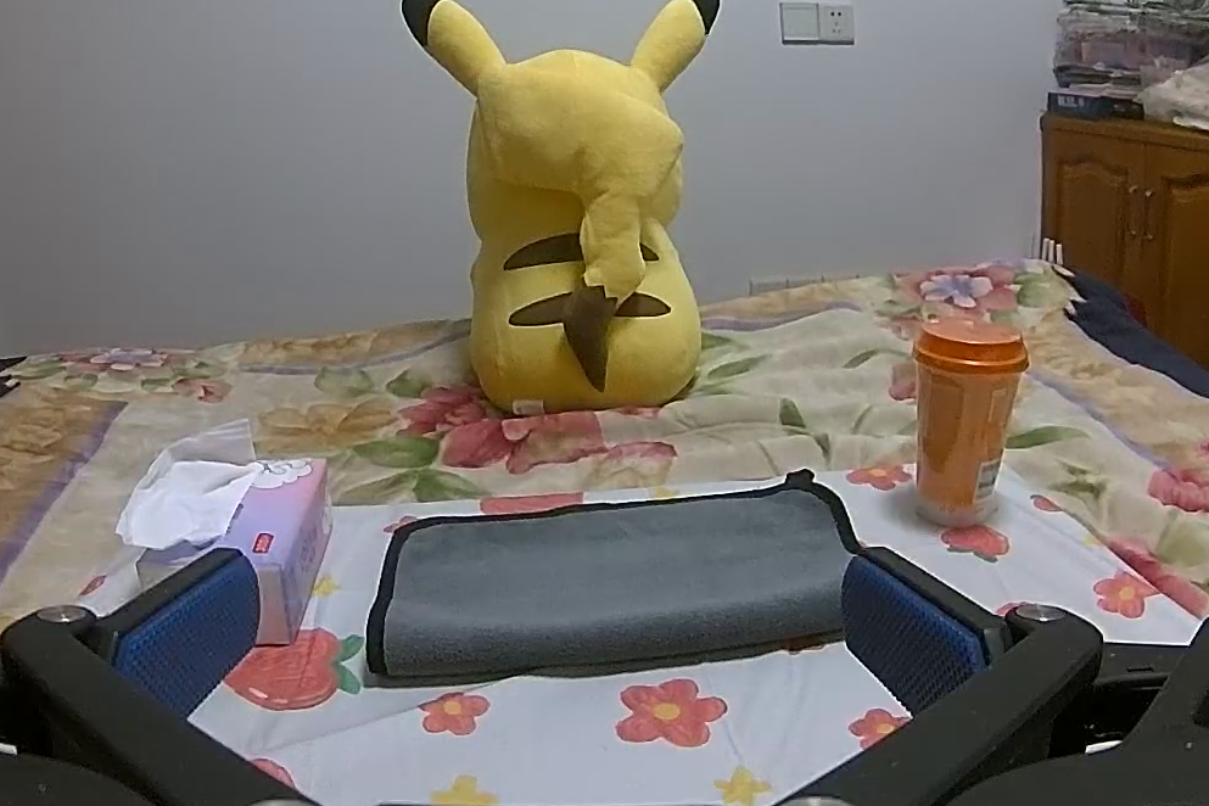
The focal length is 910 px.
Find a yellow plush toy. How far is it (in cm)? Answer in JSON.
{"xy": [585, 309], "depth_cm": 82.2}
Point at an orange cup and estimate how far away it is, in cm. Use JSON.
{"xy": [970, 364], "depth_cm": 54.1}
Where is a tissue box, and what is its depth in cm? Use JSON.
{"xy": [280, 529], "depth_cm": 50.5}
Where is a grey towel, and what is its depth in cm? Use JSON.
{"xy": [720, 572], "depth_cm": 52.1}
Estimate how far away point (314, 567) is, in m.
0.552
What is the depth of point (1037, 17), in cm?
182.5
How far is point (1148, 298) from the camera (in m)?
1.590
